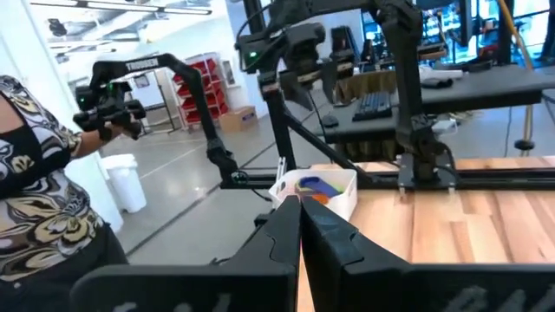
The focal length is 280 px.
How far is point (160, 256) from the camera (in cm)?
218.0
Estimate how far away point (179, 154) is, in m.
4.982
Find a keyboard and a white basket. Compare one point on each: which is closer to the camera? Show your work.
Keyboard: at (375, 105), depth ≈ 122.7 cm
White basket: at (340, 178), depth ≈ 70.6 cm
Depths: 70.6 < 122.7
Answer: white basket
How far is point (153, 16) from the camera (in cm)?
529.4
